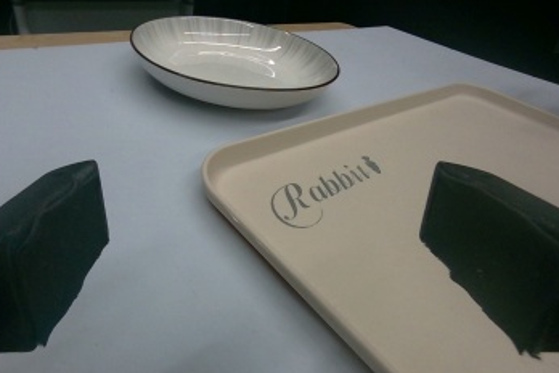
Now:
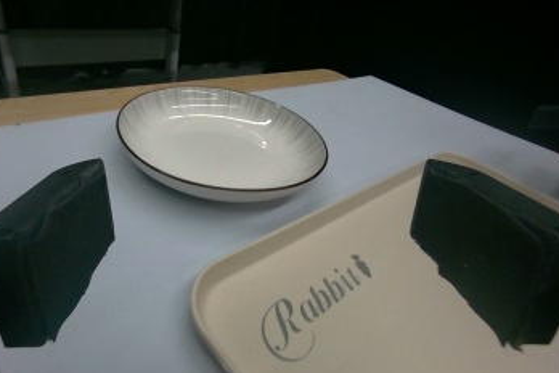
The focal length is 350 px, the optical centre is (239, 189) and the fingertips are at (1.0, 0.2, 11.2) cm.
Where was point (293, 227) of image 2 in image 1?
[303, 126]
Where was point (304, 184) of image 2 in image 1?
[315, 87]
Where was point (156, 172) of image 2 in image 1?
[169, 73]
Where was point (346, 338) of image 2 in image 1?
[354, 215]
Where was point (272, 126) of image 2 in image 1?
[284, 53]
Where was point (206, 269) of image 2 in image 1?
[217, 150]
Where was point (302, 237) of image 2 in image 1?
[313, 139]
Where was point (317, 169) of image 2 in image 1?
[328, 80]
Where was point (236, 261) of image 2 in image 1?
[248, 151]
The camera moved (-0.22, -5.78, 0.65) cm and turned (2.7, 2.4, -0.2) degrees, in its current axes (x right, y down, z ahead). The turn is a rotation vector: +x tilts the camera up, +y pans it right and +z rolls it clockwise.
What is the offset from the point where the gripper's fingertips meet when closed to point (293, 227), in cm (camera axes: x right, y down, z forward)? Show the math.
Same point in image 1: (303, 126)
Lens distortion: small
Without the rotation = (303, 126) rotated by (-2.7, -2.4, 0.2) degrees = (288, 143)
Parallax in y = 143 − 227 = -84 px
Pixels from centre = 143 − 189 = -46 px
Depth = (focal length × move down − pixels from centre × move ahead) ÷ parallax = (350 × (-5.78) − (-46) × 0.65) ÷ (-84) = (-2023 − (-29.9)) ÷ (-84) = -1993.1 ÷ (-84) = 23.7 cm
Right of the camera = (x − centre x) × depth ÷ focal length = (293 − 239) × 23.7 ÷ 350 = 3.7 cm
Down from the camera = (y − centre y) × depth ÷ focal length = (227 − 189) × 23.7 ÷ 350 = 2.6 cm
Offset = (right, down, depth) − fingertips = (3.7, 2.6, 23.7) − (1.0, 0.2, 11.2) = (2.7, 2.4, 12.5) cm
Between the fingers? no
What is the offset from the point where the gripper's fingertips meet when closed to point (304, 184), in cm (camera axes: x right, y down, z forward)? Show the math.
Same point in image 1: (315, 87)
Lens distortion: small
Without the rotation = (315, 87) rotated by (-2.7, -2.4, 0.2) degrees = (299, 106)
Parallax in y = 106 − 184 = -78 px
Pixels from centre = 106 − 189 = -83 px
Depth = (focal length × move down − pixels from centre × move ahead) ÷ parallax = (350 × (-5.78) − (-83) × 0.65) ÷ (-78) = (-2023 − (-53.95)) ÷ (-78) = -1969.05 ÷ (-78) = 25.2 cm
Right of the camera = (x − centre x) × depth ÷ focal length = (304 − 239) × 25.2 ÷ 350 = 4.7 cm
Down from the camera = (y − centre y) × depth ÷ focal length = (184 − 189) × 25.2 ÷ 350 = -0.4 cm
Offset = (right, down, depth) − fingertips = (4.7, -0.4, 25.2) − (1.0, 0.2, 11.2) = (3.7, -0.6, 14.0) cm
Between the fingers? no
